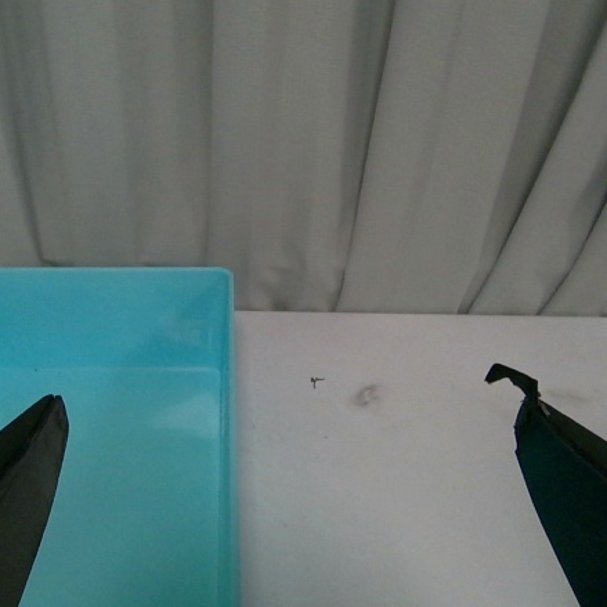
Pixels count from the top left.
Prompt: Looking at the image, how far left or right of the fingertips is the teal bin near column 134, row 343?
Response: Maybe 9.3 centimeters left.

Prompt: Determine the axial distance between the fingertips and the teal bin.
Response: Around 31.8 centimeters to go.

